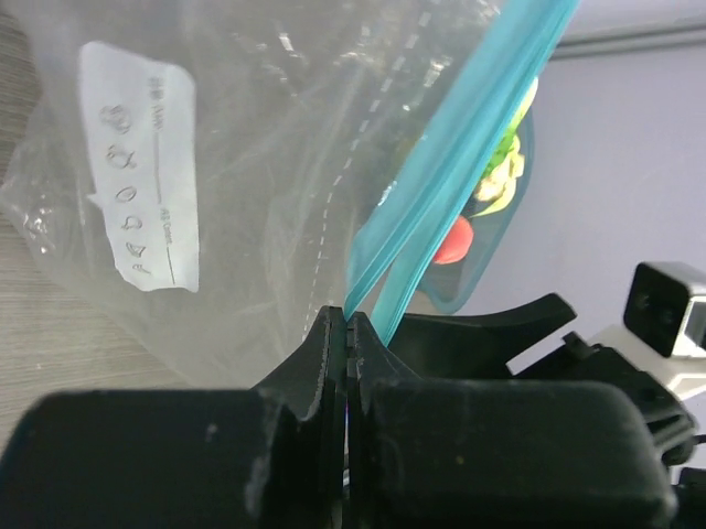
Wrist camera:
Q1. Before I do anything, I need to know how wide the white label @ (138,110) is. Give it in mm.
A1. It measures about 71 millimetres.

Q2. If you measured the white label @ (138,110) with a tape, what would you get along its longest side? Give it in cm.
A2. I make the white label @ (138,110) about 17.3 centimetres.

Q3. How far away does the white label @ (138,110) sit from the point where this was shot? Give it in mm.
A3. Estimated at 311 millimetres.

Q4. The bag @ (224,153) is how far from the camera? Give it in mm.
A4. 342 millimetres from the camera.

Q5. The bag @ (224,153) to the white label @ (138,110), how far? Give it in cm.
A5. Estimated: 6.6 centimetres.

